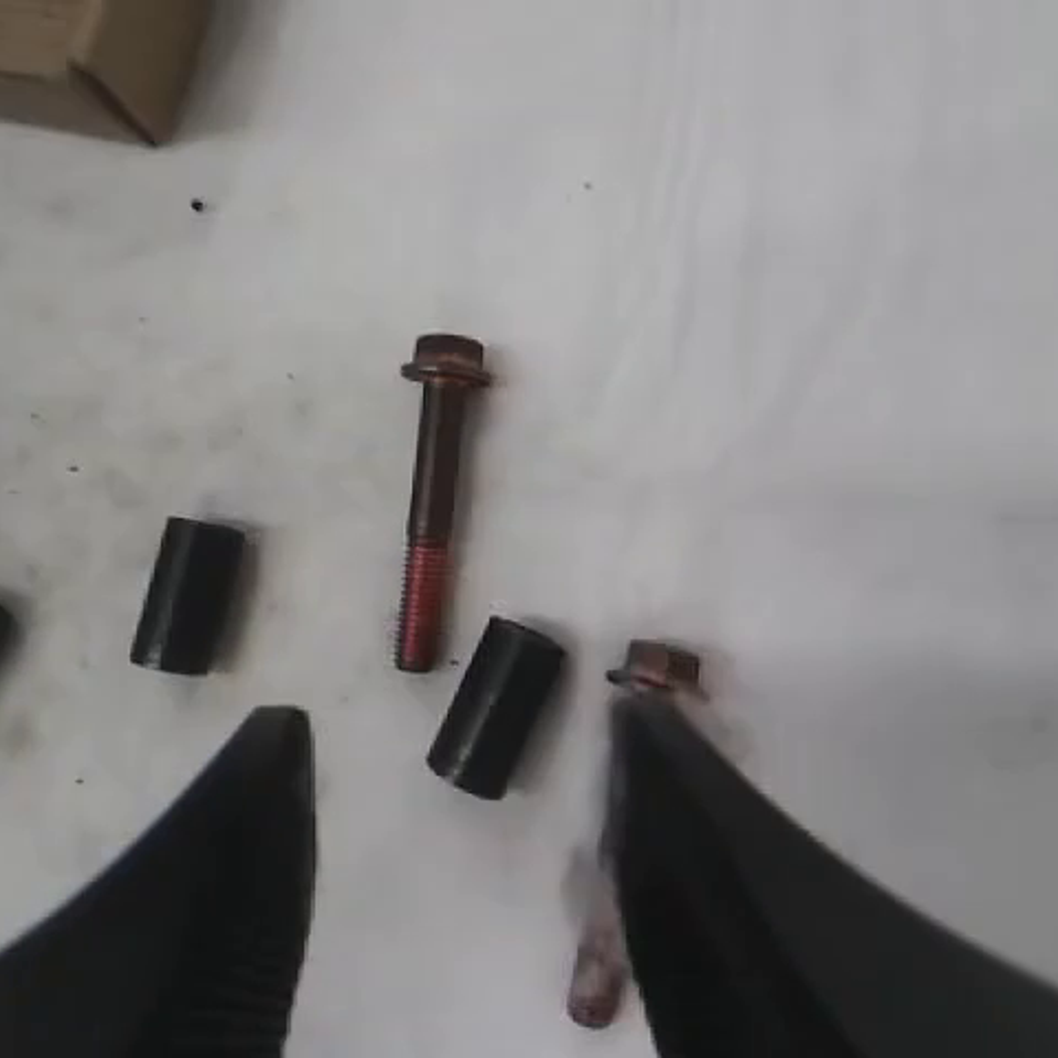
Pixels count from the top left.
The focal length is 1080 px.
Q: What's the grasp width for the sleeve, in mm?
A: 17
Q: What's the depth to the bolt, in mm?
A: 234
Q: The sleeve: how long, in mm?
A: 35
